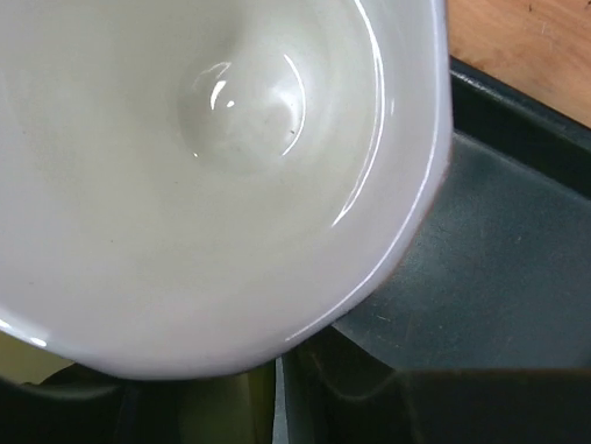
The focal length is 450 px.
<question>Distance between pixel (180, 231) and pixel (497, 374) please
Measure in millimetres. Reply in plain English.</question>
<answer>As the crow flies, pixel (180, 231) to pixel (497, 374) is 66 millimetres.</answer>
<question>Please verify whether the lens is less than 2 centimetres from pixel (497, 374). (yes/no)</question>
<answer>no</answer>
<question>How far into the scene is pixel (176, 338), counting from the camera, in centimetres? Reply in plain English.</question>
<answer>The camera is separated from pixel (176, 338) by 7.3 centimetres.</answer>
